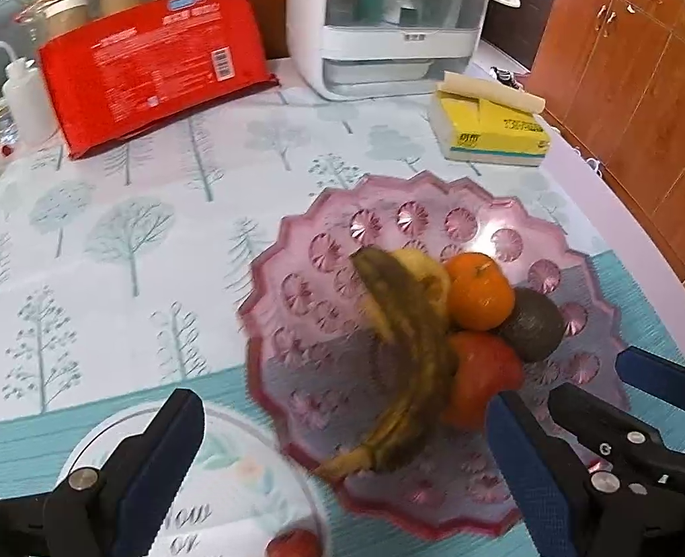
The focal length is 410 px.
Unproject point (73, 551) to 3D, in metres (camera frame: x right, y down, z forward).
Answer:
(-0.049, 0.049, 0.050)

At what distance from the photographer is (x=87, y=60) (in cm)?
35.4

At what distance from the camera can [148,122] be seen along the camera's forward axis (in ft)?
1.436

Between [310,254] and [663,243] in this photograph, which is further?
[663,243]

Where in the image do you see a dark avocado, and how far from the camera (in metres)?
(533, 324), 0.264 metres

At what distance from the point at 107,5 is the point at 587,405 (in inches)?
22.17

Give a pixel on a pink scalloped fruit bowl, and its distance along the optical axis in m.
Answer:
(314, 247), 0.304 m

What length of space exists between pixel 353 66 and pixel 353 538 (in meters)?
0.511

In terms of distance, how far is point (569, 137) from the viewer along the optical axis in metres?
1.812

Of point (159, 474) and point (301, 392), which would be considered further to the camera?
point (301, 392)

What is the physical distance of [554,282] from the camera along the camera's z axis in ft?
1.016

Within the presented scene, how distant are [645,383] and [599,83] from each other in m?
1.989

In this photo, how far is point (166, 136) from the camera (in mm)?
457

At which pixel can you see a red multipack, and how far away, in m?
[154, 65], 0.406 m

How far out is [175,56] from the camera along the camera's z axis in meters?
0.416

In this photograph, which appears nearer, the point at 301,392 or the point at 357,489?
the point at 357,489

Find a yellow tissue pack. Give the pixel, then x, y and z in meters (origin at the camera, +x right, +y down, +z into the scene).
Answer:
(489, 129), at (0.169, -0.171, 0.432)

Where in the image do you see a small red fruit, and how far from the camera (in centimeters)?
[294,551], 19.9 centimeters

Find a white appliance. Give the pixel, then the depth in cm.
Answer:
(396, 5), 42.0 cm

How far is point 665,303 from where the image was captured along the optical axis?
0.367m

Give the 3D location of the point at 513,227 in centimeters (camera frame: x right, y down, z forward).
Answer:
(14.6, -4.4, 33.0)

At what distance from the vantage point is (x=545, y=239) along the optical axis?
318 millimetres

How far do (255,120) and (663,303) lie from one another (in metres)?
0.536
